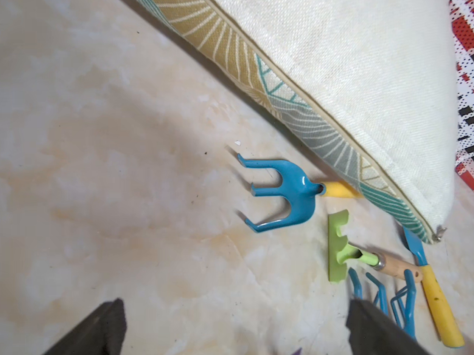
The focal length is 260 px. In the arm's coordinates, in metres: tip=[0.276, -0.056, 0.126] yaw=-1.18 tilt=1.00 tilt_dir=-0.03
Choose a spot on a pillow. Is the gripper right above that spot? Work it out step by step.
Pillow: pixel (322, 27)
Going straight down, the gripper lands at: (148, 300)
Error right in the picture ≈ 0.060 m
Error up in the picture ≈ 0.161 m
Picture right, in the arm's axes = (cos(yaw), sin(yaw)) = (cos(-1.18), sin(-1.18)) = (0.381, -0.925)
Picture up, in the arm's axes = (-sin(yaw), cos(yaw)) = (0.925, 0.381)
Move = error right × picture right + error up × picture up = 0.060 × (0.381, -0.925) + 0.161 × (0.925, 0.381) = (0.172, 0.006) m
Goal = tip + move = (0.276, -0.056) + (0.172, 0.006) = (0.448, -0.050) m
Length of the move = √(0.172² + 0.006²) = 0.172 m
Lined up (within 0.02 m)? 0.172 ≥ 0.02, so no
